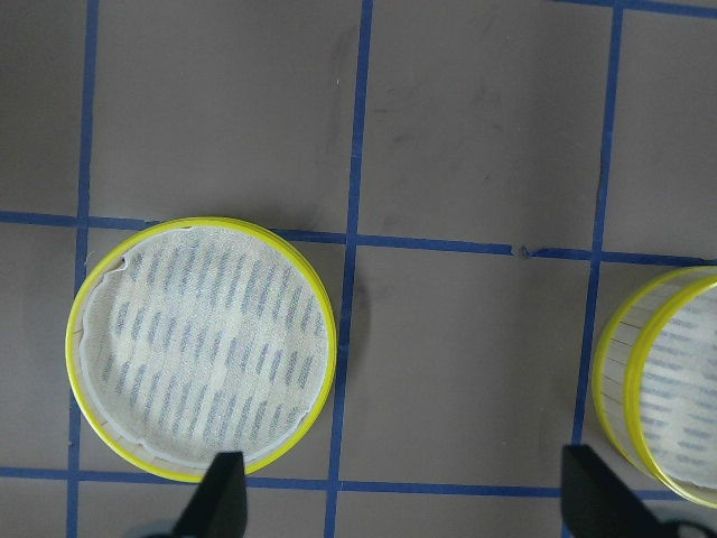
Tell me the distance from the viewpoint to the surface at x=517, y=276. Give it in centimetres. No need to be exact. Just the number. 50
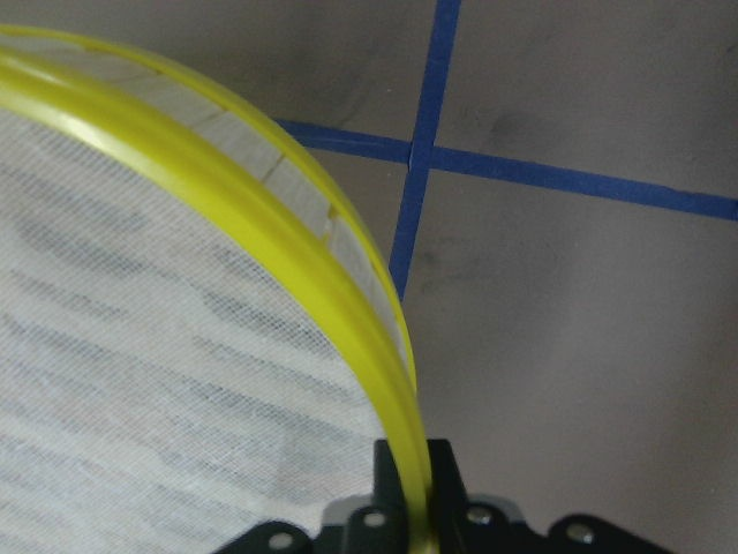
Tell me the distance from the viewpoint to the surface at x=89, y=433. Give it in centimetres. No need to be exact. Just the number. 19
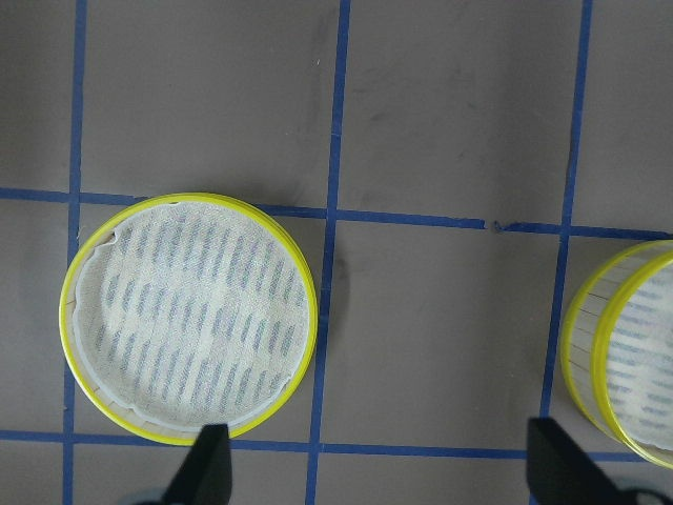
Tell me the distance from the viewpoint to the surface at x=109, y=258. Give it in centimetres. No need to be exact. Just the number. 44
